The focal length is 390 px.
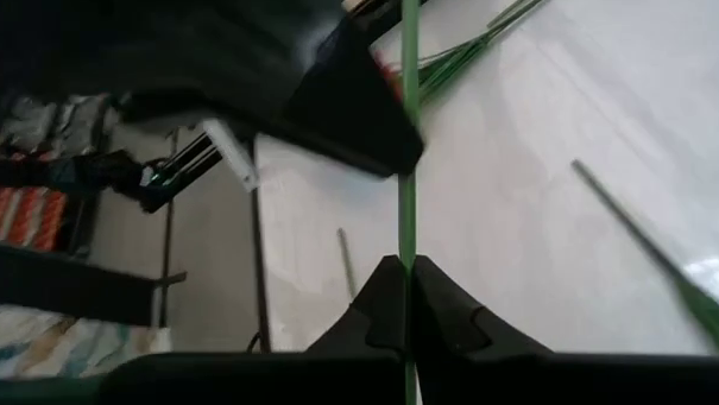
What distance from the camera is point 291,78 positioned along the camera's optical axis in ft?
0.274

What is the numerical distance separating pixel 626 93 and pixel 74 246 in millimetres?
3625

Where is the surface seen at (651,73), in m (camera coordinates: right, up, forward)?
(0.245, 0.109, 0.314)

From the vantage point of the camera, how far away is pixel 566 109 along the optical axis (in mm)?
346

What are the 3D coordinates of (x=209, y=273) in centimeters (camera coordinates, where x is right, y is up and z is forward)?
(-75.7, -36.2, 195.3)

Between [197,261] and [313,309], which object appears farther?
[197,261]

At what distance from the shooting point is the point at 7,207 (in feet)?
9.025

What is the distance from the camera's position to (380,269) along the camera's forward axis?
0.094 meters

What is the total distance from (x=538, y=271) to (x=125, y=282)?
2279 mm

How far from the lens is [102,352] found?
182.4 centimetres

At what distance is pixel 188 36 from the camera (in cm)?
7.5

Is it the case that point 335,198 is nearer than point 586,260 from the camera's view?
No

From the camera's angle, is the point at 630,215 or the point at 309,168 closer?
the point at 630,215

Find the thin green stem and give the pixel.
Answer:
[408,235]

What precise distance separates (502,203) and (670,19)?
0.695ft

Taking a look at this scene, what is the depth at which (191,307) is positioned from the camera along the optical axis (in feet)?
6.356

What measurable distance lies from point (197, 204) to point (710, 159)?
2.396 m

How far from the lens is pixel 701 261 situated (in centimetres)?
24.6
